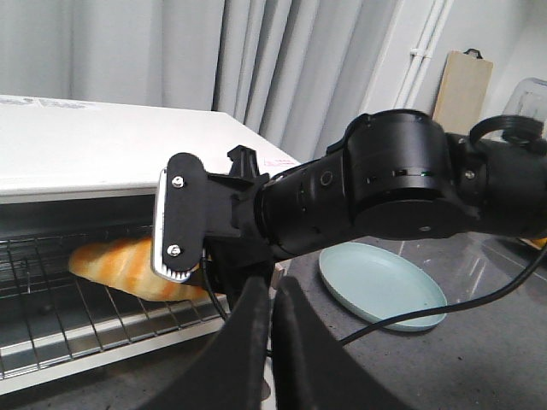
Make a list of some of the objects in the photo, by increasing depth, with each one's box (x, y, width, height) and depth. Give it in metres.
1. white toaster oven: [0, 96, 297, 299], 0.327 m
2. orange bread: [68, 237, 140, 64], 0.401 m
3. light blue plate: [320, 243, 127, 88], 0.630 m

